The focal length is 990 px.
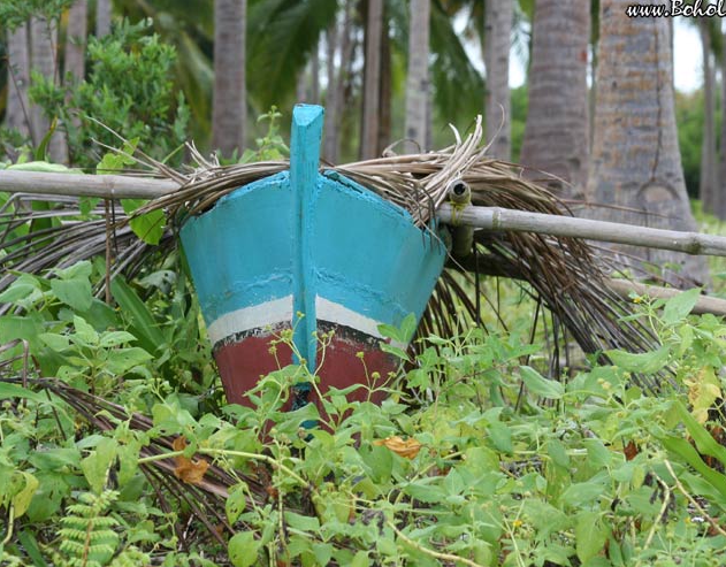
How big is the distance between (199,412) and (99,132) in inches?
131

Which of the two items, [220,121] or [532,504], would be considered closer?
[532,504]

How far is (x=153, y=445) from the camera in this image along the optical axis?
233cm

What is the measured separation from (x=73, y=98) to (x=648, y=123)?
3566 mm

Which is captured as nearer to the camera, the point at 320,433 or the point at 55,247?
the point at 320,433

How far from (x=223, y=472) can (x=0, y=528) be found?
539 mm

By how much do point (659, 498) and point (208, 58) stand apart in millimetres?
31674

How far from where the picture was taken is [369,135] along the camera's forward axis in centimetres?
1864

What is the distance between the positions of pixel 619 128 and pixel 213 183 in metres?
3.78

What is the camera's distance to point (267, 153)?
3950 millimetres

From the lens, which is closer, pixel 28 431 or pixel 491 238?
pixel 28 431

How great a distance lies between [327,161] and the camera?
3.01m

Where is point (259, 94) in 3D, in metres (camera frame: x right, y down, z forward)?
(-2.33, -4.25, 22.39)

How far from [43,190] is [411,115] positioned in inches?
360

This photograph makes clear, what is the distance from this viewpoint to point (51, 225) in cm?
372

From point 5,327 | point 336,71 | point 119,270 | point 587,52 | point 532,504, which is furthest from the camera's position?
point 336,71

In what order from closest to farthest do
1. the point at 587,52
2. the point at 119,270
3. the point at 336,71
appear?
the point at 119,270 → the point at 587,52 → the point at 336,71

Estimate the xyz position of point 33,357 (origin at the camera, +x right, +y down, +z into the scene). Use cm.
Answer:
(-84, 19, 254)

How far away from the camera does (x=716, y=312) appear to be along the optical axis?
3.50 m

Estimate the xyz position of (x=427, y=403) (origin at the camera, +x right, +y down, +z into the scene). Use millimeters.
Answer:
(192, 357, 2957)

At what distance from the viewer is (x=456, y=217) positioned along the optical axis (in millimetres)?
3056

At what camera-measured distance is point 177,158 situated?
6979 millimetres

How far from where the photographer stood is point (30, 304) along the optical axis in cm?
248
